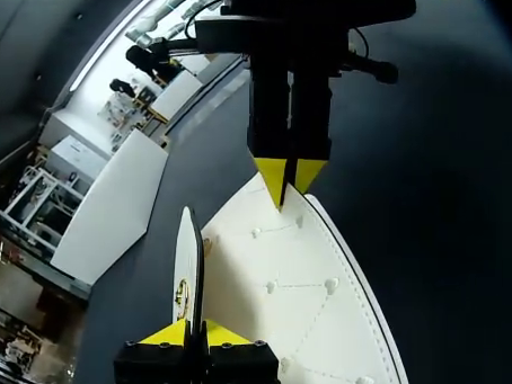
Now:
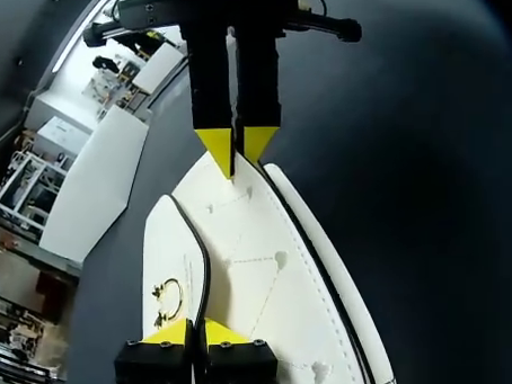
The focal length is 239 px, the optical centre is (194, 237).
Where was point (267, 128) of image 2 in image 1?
[318, 162]
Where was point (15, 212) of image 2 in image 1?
[23, 226]
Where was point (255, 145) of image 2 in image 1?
[305, 177]
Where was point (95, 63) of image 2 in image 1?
[112, 86]
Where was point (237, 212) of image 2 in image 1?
[288, 238]
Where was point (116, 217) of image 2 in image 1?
[135, 241]
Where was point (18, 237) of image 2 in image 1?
[24, 251]
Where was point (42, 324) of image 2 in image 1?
[40, 341]
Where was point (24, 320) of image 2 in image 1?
[22, 334]
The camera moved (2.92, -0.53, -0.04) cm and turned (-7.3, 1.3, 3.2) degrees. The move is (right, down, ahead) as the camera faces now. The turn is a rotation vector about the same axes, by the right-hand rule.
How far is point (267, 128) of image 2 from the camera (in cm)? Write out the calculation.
Same point in image 1: (318, 162)
Lens distortion: too large to triangulate
Estimated depth ≈ 13.2 cm
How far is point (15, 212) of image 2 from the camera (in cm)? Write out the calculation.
Same point in image 1: (23, 226)
Lens distortion: too large to triangulate
Estimated depth ≈ 266.1 cm
